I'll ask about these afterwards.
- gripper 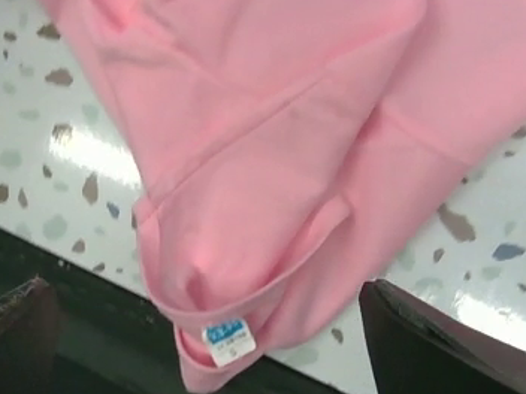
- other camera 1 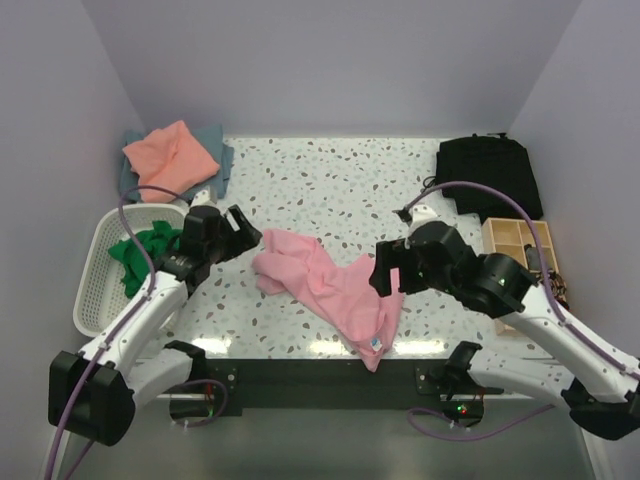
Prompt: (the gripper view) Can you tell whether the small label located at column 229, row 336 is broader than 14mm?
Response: Yes.

